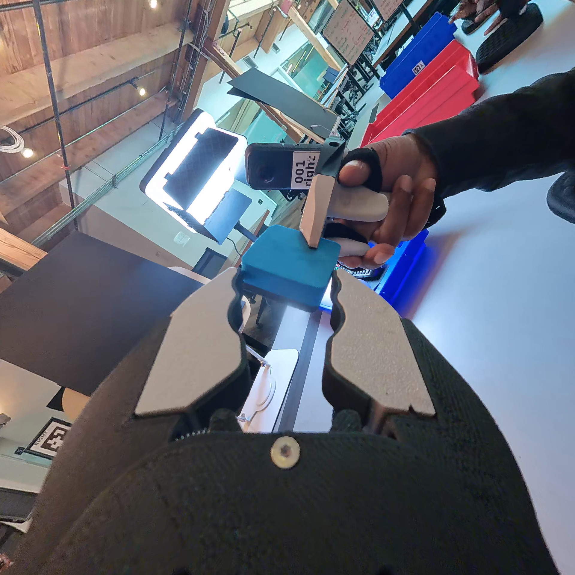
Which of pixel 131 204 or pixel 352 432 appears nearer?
pixel 352 432

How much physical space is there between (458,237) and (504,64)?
53.7cm

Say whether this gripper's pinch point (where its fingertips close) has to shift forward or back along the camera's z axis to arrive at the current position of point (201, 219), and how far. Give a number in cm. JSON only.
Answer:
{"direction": "forward", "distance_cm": 56.1}

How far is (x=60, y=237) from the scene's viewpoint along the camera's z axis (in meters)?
4.489

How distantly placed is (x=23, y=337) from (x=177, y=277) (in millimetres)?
287

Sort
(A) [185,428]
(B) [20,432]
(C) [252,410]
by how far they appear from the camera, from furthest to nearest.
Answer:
(B) [20,432] → (C) [252,410] → (A) [185,428]

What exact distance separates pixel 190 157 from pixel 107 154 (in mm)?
5480

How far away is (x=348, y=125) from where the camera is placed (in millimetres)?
4802

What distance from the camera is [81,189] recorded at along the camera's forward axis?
13.661 ft

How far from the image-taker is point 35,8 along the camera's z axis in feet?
6.197

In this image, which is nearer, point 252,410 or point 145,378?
point 145,378

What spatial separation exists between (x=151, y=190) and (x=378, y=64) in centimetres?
276.8

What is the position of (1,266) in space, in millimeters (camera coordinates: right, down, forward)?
(-1194, -88, 1006)

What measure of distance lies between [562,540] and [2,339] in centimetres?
77.5

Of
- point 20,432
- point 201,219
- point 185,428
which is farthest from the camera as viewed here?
point 20,432

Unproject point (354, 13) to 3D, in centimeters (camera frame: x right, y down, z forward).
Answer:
(48.4, -198.9, 175.4)

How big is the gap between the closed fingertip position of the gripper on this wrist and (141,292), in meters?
0.508

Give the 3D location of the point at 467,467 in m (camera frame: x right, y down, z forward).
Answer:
(0.038, 0.038, 0.051)

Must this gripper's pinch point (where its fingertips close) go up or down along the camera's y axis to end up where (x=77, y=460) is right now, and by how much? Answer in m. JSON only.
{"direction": "down", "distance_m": 0.046}

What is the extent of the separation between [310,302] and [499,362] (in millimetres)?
260

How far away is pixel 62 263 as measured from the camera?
0.532 metres

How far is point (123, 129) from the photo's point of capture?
14.079 feet

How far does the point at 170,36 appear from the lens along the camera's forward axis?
151.31 inches

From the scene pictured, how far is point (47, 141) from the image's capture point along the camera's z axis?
3309mm

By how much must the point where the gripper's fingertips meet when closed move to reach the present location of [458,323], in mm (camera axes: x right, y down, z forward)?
(225, 57, 174)

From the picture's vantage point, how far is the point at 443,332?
0.328 meters

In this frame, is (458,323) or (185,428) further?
(458,323)
